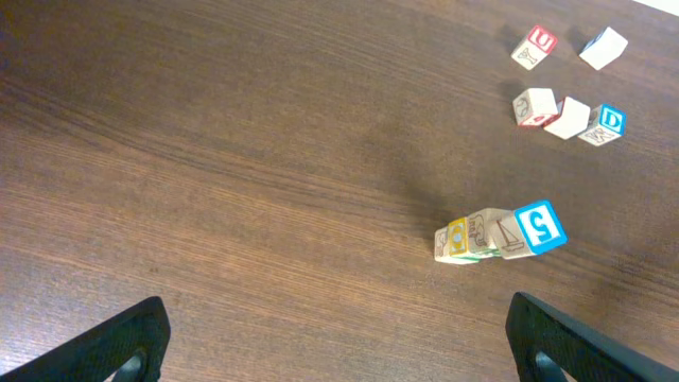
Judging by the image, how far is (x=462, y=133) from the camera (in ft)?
1.24

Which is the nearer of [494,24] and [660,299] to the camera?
[660,299]

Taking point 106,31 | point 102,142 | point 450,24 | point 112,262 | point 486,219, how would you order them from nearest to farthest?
point 486,219 → point 112,262 → point 102,142 → point 106,31 → point 450,24

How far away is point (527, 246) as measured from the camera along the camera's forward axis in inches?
8.65

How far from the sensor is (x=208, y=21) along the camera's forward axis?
0.36 meters

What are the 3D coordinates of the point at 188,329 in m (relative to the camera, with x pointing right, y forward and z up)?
(-0.124, 0.277, -0.112)

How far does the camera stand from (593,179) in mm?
390

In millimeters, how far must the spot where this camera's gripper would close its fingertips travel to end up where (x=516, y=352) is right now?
50

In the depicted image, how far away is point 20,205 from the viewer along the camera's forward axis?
0.28 metres

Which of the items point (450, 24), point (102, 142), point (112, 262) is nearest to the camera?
point (112, 262)

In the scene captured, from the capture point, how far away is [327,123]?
35.1cm

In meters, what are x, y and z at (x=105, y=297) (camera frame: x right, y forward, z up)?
(-0.189, 0.274, -0.085)

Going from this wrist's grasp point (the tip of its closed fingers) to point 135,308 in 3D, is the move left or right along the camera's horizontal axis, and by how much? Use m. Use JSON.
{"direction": "left", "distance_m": 0.049}

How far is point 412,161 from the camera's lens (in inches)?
14.00

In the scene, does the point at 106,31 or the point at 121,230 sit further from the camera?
the point at 106,31

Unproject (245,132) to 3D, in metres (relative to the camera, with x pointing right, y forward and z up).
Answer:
(-0.092, 0.334, 0.058)

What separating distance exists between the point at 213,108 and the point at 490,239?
274mm

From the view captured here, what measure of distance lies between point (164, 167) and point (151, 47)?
130mm

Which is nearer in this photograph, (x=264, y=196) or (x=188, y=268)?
(x=188, y=268)

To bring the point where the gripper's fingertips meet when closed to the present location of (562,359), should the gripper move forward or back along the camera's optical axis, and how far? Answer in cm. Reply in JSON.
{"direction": "back", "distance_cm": 2.2}

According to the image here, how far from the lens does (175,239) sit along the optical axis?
29.5cm

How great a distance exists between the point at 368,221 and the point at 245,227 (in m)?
0.11

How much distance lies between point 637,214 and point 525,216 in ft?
0.89

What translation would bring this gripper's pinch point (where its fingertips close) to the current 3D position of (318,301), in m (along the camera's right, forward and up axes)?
(-0.018, 0.206, -0.062)

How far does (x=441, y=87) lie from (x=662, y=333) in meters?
0.34

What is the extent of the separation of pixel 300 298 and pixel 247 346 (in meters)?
0.06

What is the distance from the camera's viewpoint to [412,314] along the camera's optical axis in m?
0.31
